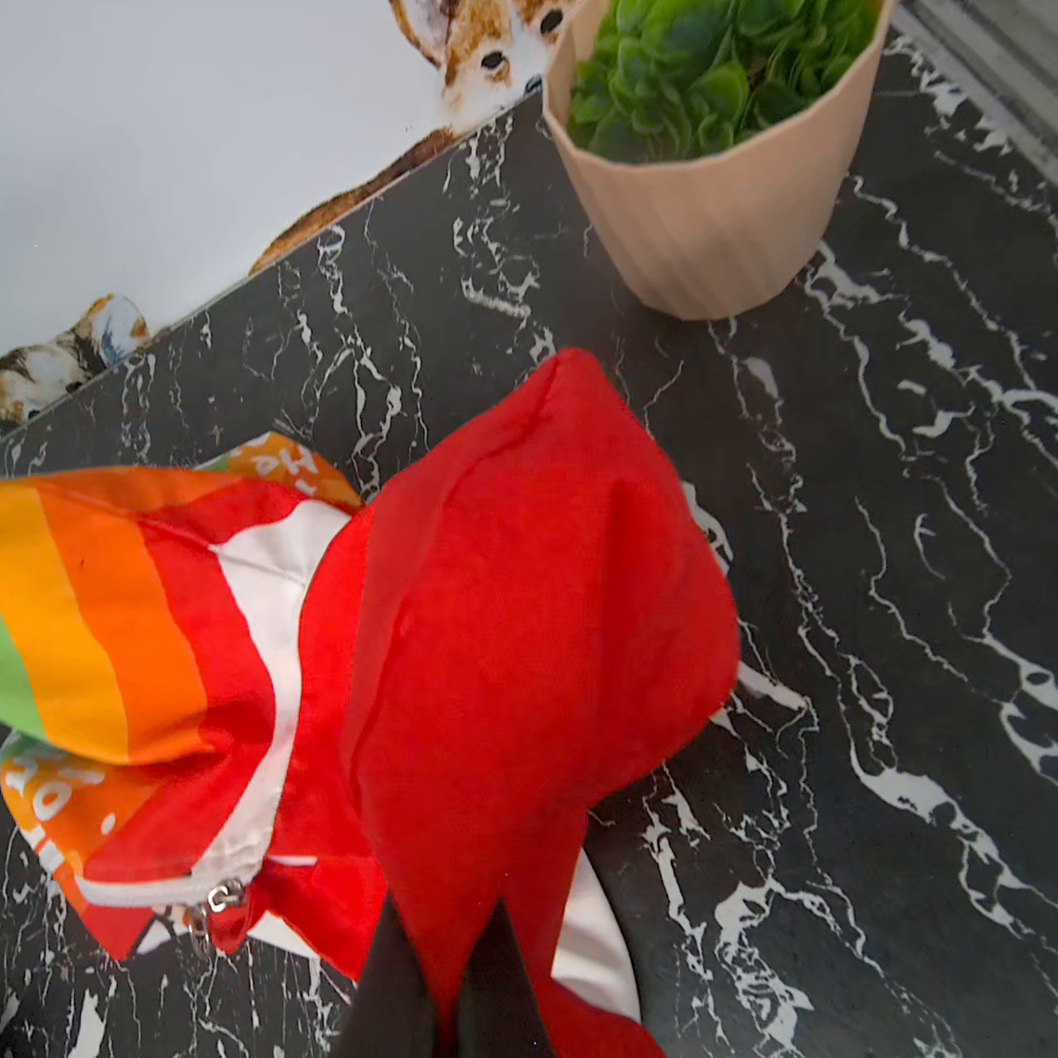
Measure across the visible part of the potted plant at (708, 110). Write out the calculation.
Physical size ≈ 13.8 cm
Endpoints: (550, 69), (854, 149)
Apparent size = √((854 - 550)² + (149 - 69)²) = 314 px
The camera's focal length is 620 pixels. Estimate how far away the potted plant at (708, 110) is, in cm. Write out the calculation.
Distance from the camera = focal length × physical size / apparent size = 620 × 13.8 / 314 = 27.2 cm
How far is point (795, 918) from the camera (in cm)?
7.6
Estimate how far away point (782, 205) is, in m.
0.27
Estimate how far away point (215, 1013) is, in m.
0.09
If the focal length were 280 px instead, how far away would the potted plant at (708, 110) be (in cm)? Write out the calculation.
Distance from the camera = focal length × physical size / apparent size = 280 × 13.8 / 314 = 12.3 cm
